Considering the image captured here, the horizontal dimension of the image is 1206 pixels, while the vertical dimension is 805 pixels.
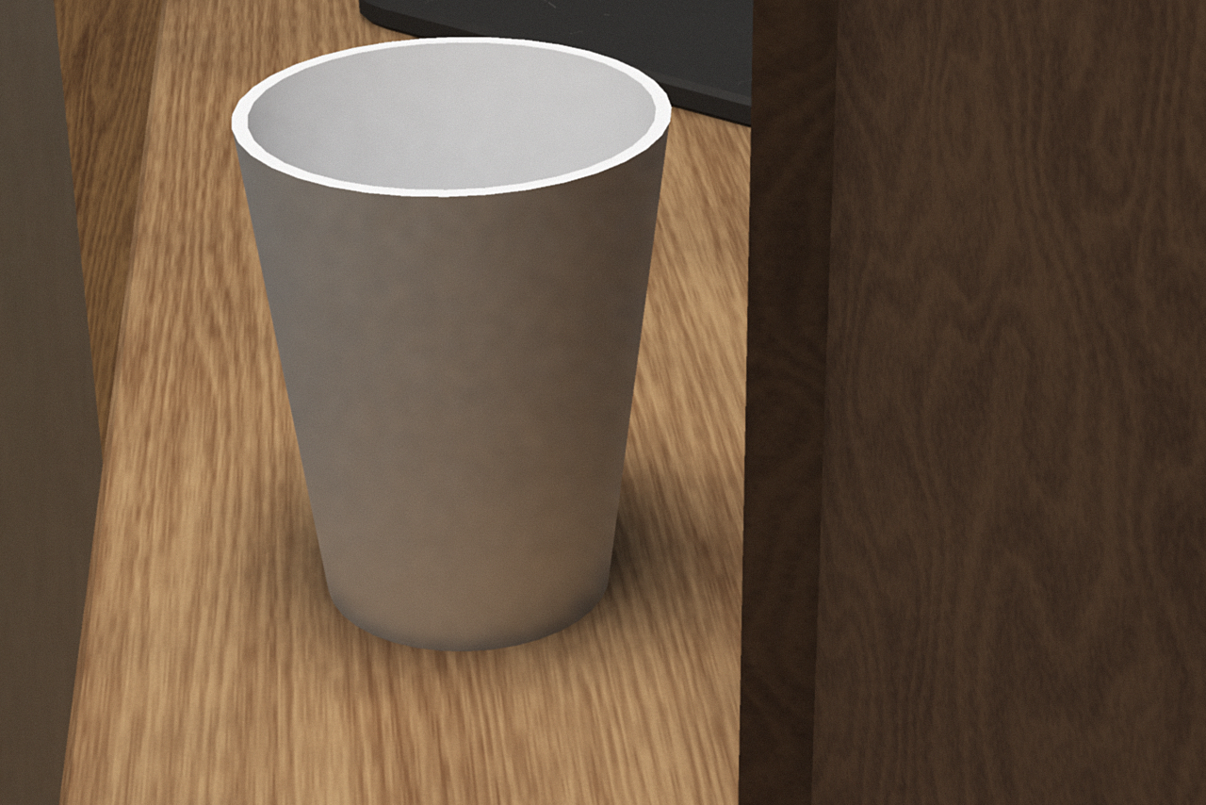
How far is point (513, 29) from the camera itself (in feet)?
2.880

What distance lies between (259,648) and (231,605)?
0.019m

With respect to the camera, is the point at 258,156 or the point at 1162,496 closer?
the point at 1162,496

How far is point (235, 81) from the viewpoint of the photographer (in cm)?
86.5

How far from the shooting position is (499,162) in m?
0.582

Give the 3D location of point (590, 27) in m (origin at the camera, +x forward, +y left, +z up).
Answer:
(0.879, 0.004, 0.123)

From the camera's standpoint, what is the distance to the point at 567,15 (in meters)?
0.890

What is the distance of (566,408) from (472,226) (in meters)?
0.050

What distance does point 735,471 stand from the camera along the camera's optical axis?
0.629 m

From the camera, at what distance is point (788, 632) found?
0.377 metres

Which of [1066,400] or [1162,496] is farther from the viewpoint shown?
[1066,400]

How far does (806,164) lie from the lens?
13.56 inches

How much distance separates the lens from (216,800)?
1.684 feet

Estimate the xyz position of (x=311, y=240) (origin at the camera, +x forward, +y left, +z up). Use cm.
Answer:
(51.4, 5.6, 3.1)

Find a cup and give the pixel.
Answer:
[458,320]

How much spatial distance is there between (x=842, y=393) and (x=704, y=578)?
0.793 ft

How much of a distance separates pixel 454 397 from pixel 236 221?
0.842ft

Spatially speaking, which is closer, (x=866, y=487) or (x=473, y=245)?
(x=866, y=487)
